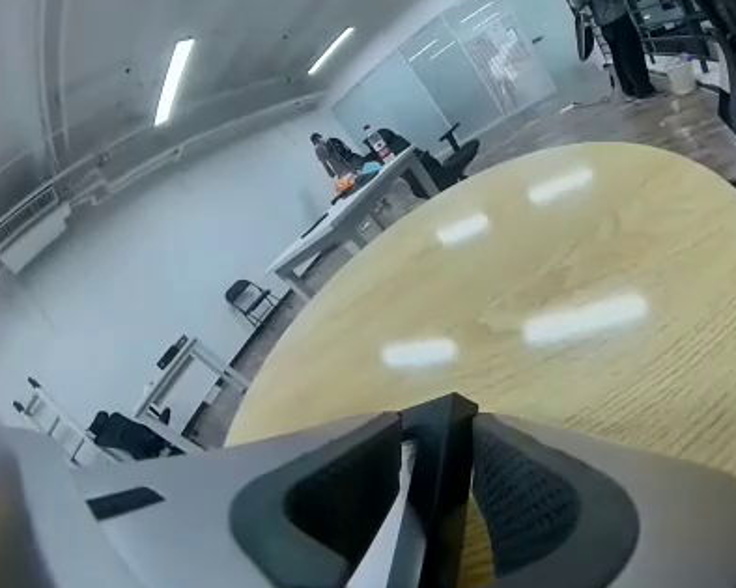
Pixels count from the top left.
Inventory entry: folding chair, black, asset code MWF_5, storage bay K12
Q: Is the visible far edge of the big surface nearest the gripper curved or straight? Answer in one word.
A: Curved
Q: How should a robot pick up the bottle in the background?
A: Grip its middle and keep it upright.
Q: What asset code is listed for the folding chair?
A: MWF_5
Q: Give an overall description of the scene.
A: A tilted view shows a room with pale walls, bright ceiling lights and a glass partition. A large light wood surface with a rounded edge fills much of the view, with white tables and dark chairs beyond it. Part of a person in dark trousers is visible at the top right.
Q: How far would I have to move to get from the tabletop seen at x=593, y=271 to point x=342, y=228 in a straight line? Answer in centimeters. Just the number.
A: 90.0
